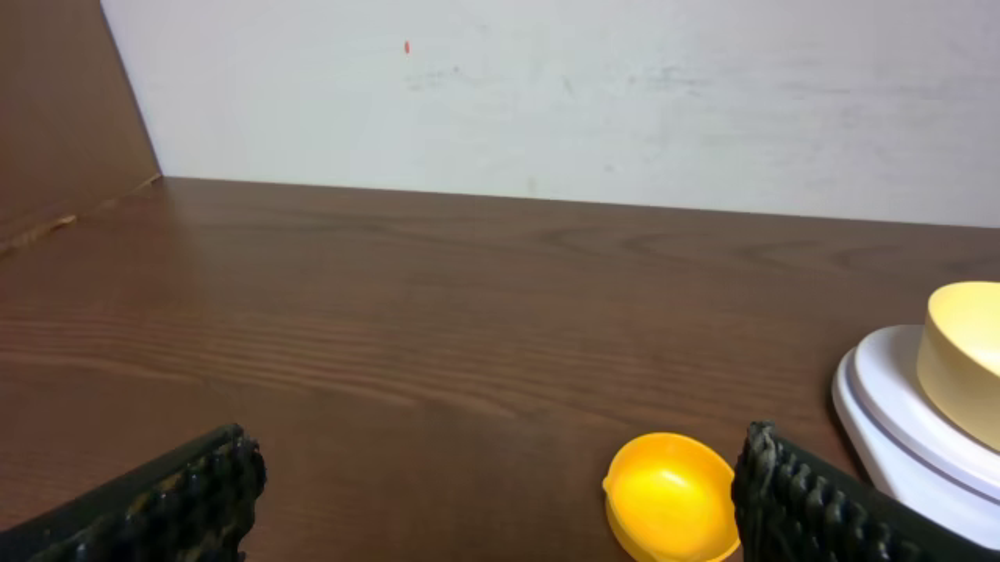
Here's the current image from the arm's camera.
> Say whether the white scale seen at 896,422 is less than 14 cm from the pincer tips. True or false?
False.
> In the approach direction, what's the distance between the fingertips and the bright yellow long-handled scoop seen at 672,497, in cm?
12.0 cm.
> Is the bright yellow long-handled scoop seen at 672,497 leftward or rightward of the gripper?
Right.
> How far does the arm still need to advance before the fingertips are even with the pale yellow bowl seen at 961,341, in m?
0.140 m.
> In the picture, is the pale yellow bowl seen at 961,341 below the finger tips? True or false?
False.
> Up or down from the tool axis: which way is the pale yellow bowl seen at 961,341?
Down.
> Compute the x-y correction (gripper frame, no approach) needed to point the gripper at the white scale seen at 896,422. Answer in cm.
Right by 21.1 cm / down by 11.5 cm.
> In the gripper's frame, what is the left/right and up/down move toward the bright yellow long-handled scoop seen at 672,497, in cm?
Right by 9.0 cm / down by 14.9 cm.
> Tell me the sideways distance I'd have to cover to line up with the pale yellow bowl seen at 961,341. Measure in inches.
Right by 8.9 in.
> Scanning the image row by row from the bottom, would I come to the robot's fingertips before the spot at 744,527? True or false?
False.
